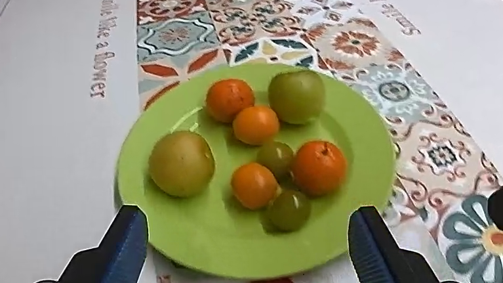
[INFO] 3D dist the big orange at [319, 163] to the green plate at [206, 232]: 9.3 cm
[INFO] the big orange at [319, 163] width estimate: 3.9 cm
